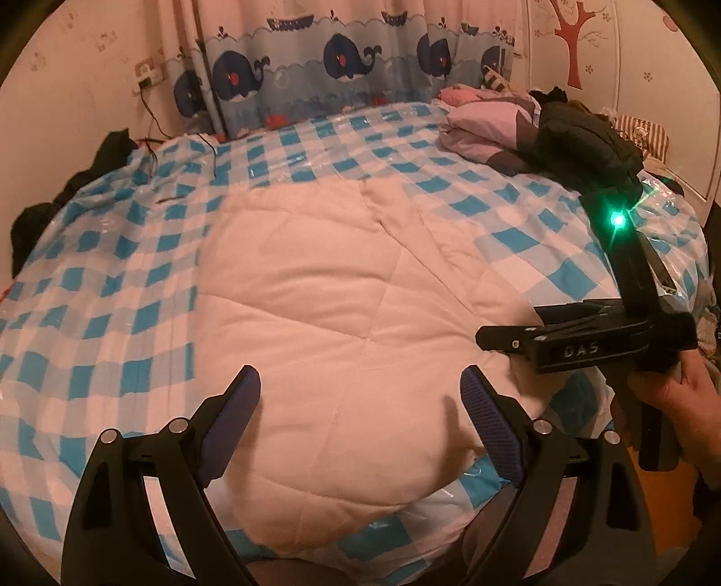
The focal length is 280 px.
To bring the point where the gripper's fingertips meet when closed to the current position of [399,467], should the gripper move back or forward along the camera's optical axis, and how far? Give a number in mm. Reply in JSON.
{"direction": "back", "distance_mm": 26}

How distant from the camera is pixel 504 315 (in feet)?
0.652

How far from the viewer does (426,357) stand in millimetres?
147

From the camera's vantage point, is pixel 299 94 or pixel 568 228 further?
pixel 299 94

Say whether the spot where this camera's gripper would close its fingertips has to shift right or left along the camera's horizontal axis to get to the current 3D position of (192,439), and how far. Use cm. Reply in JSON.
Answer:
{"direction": "left", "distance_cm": 5.1}

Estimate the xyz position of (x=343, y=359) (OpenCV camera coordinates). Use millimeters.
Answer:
(-8, 33, 141)

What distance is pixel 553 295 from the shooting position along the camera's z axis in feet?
0.880

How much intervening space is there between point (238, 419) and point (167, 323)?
316 millimetres

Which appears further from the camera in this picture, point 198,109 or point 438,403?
point 198,109

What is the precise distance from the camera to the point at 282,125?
0.935m

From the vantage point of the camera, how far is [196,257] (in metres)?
0.430

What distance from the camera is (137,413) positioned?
217 millimetres

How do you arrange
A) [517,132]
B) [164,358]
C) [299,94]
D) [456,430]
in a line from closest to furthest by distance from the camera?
[456,430] → [164,358] → [517,132] → [299,94]

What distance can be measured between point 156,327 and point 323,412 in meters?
0.332

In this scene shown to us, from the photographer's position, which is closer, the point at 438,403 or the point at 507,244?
the point at 438,403

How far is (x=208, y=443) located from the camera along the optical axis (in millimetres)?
69

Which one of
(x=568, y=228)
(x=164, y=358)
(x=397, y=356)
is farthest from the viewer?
(x=568, y=228)

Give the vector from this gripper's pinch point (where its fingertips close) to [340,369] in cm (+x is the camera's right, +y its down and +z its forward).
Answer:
(-0.8, 0.3, 0.6)

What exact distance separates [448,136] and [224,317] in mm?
715

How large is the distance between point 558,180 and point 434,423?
63.3 centimetres

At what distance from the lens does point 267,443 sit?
0.366 ft

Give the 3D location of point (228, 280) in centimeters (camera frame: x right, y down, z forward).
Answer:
(-9.3, -1.0, 18.4)

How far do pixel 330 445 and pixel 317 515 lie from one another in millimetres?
38

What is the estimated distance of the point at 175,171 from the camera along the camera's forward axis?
0.599m

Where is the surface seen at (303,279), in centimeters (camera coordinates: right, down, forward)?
(-3.4, -1.0, 17.3)

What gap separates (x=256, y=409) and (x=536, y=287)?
0.314 metres

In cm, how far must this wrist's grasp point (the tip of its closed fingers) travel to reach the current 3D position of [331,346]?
2.2
